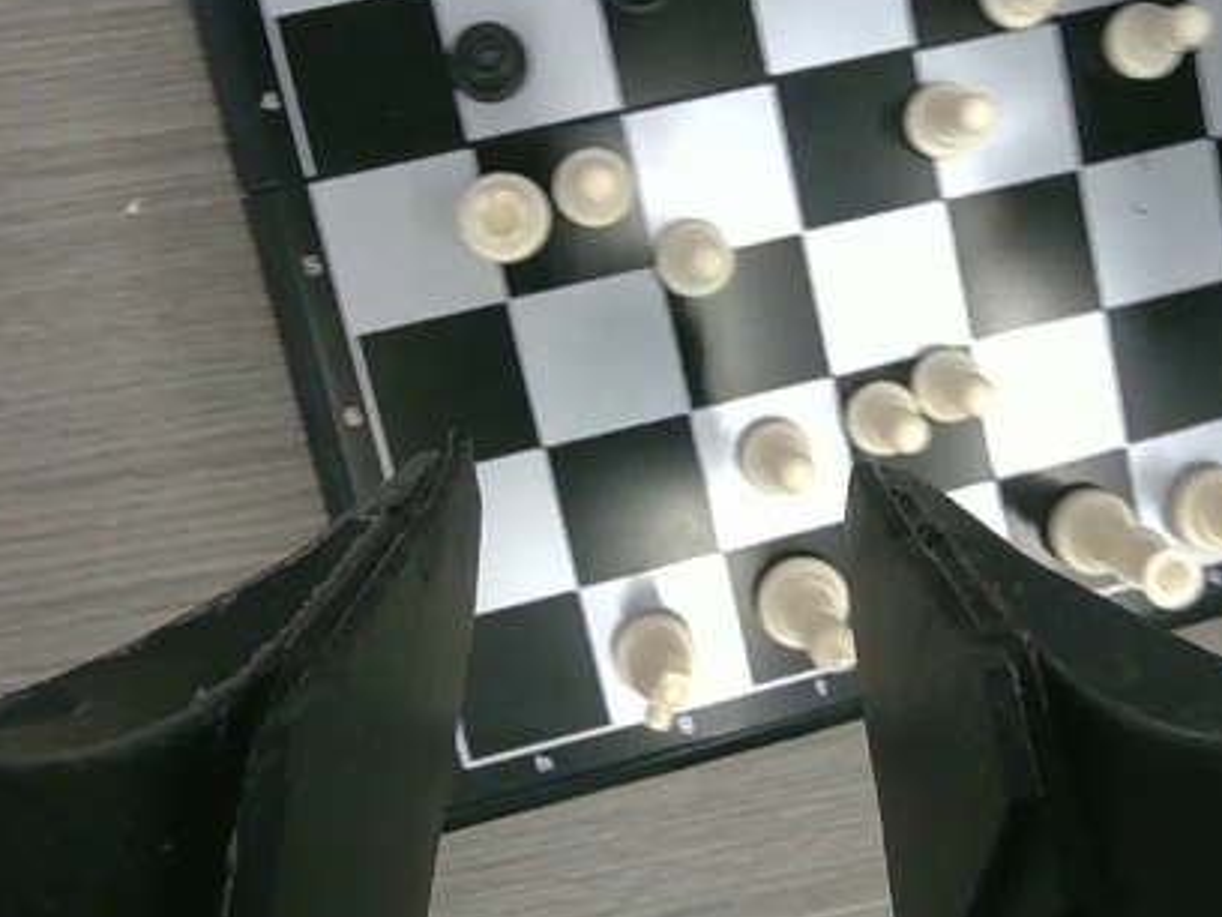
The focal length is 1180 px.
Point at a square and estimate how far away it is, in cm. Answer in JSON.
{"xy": [594, 340], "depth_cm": 24.3}
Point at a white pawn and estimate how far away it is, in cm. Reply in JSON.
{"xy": [1148, 40], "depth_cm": 24.3}
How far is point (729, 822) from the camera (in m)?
0.277
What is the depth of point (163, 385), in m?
0.248
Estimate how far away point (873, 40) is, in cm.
24.3
